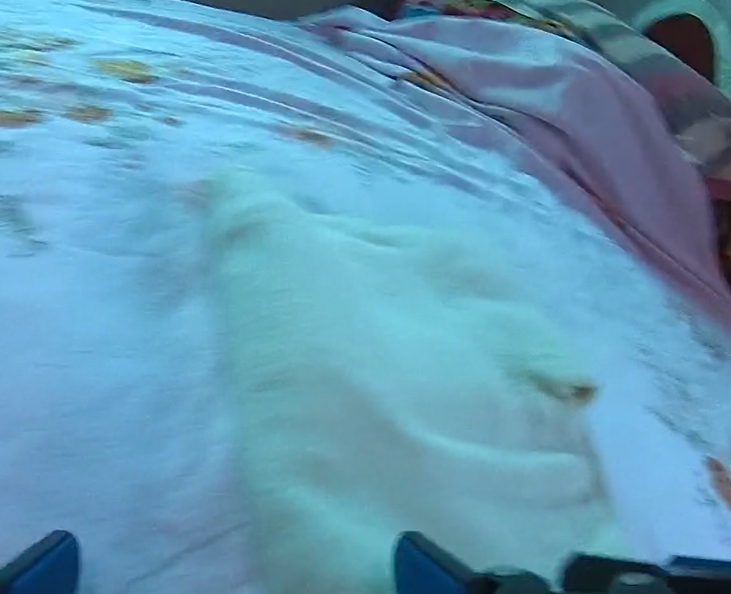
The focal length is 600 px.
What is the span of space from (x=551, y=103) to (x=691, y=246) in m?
0.289

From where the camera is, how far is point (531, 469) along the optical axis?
25.9 cm

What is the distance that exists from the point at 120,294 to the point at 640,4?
1.711 m

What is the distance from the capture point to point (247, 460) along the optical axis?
8.20 inches

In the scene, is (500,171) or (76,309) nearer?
(76,309)

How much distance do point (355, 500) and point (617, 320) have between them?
0.403m

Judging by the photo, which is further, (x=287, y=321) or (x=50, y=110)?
(x=50, y=110)

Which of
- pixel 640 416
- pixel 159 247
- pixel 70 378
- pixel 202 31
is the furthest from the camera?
pixel 202 31

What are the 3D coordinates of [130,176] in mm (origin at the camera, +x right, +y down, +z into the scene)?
(-145, -81, 359)

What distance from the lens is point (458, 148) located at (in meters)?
0.722

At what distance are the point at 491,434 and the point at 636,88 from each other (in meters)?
0.755

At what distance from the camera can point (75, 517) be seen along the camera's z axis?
0.533 feet

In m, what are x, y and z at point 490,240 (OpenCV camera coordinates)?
(0.108, -0.050, 0.509)

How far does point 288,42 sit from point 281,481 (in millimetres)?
846

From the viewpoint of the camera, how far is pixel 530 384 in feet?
0.938

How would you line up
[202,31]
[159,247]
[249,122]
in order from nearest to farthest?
[159,247], [249,122], [202,31]

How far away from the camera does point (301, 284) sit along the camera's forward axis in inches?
10.37

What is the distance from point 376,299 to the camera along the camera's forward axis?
11.87 inches

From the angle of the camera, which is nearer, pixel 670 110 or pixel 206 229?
pixel 206 229

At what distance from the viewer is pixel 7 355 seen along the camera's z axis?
7.91 inches

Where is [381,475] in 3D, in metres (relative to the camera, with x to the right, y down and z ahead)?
(0.007, 0.064, 0.211)

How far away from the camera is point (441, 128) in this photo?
76.1cm
